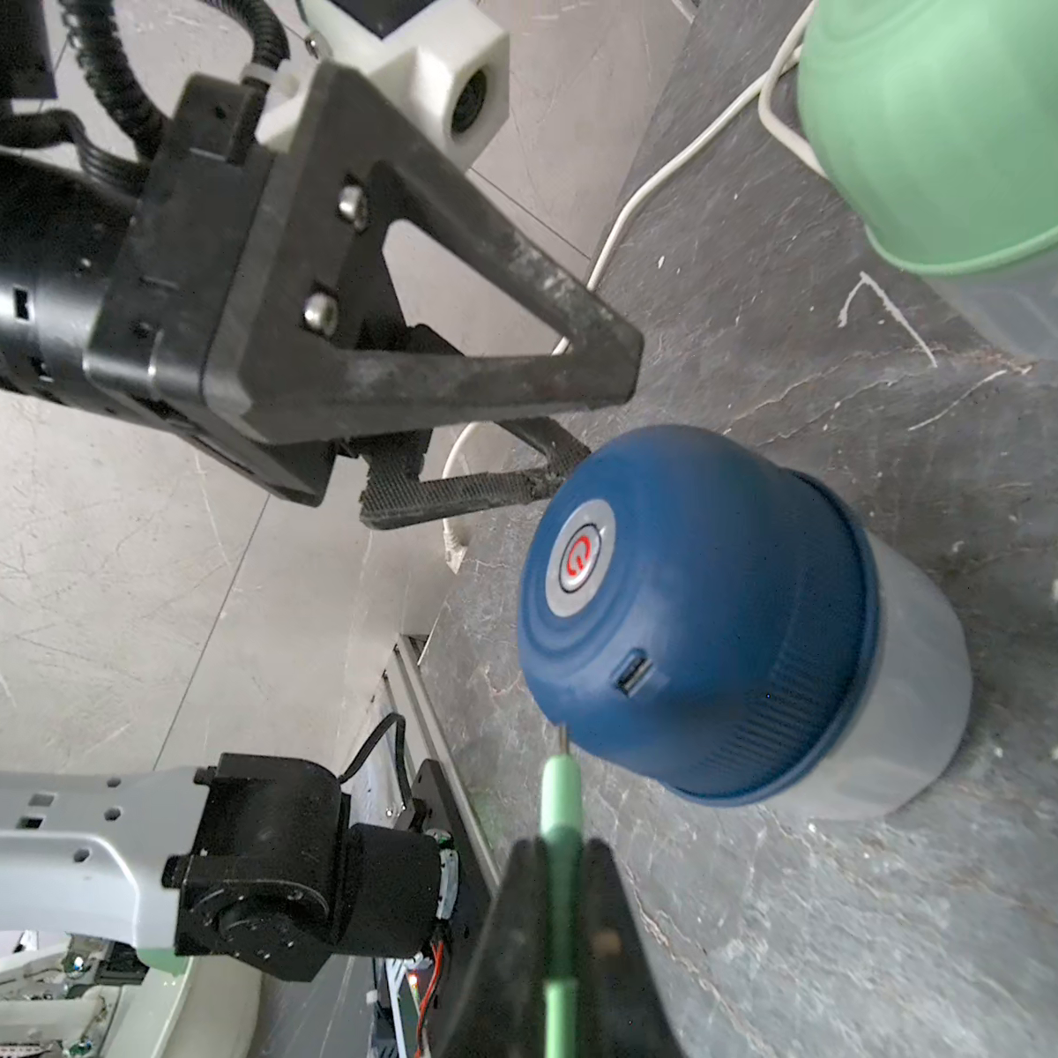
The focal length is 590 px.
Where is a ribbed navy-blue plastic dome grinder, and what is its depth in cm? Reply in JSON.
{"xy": [699, 585], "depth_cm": 12.5}
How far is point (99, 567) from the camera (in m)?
0.534
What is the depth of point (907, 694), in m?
0.151
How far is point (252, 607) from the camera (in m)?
0.591
